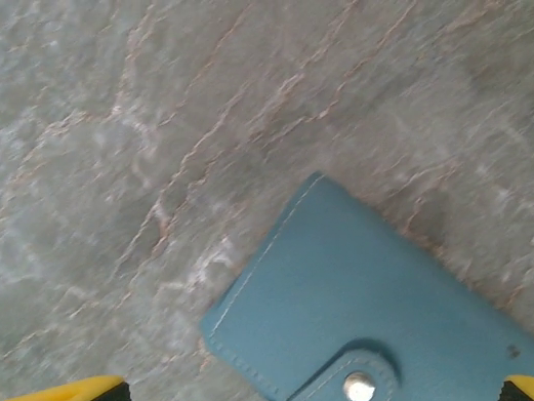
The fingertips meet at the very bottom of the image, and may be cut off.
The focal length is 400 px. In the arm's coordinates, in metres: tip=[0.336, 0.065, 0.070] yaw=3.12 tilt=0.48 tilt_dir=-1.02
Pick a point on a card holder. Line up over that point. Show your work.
Card holder: pixel (389, 349)
Where the gripper would land: (344, 344)
Gap right in the image ≈ 0.015 m
Gap up in the image ≈ -0.001 m
Image right, in the arm's axes = (cos(yaw), sin(yaw)) = (cos(3.12), sin(3.12)) = (-1.000, 0.022)
Image up, in the arm's axes = (-sin(yaw), cos(yaw)) = (-0.022, -1.000)
Move = gap right × image right + gap up × image up = 0.015 × (-1.000, 0.022) + (-0.001) × (-0.022, -1.000) = (-0.015, 0.001) m
Target = tip + move = (0.336, 0.065) + (-0.015, 0.001) = (0.321, 0.066) m
Length of the move = √((-0.015)² + 0.001²) = 0.015 m
Lined up before moving (within 0.02 m)? 0.015 < 0.02, so yes
